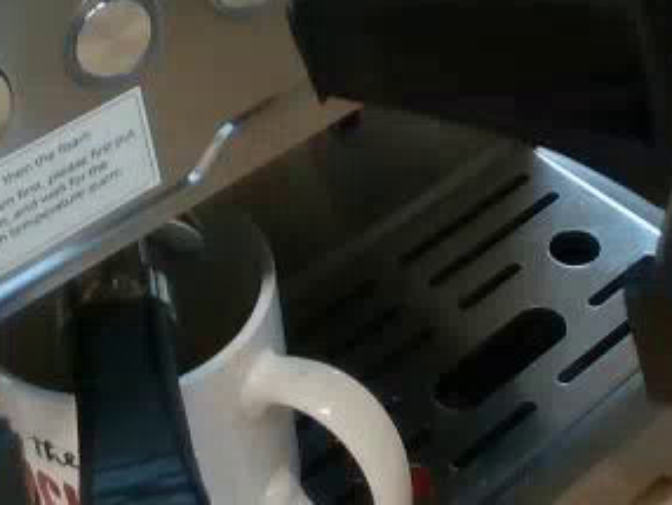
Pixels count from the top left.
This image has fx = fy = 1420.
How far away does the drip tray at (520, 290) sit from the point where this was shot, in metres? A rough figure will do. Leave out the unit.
0.49
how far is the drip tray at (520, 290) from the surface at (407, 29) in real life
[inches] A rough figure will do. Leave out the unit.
11
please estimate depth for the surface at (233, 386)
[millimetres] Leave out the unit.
365
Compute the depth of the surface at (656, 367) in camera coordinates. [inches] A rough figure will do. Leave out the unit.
7
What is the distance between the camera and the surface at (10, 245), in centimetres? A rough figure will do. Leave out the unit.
26
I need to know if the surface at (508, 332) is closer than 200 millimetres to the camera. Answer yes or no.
No.
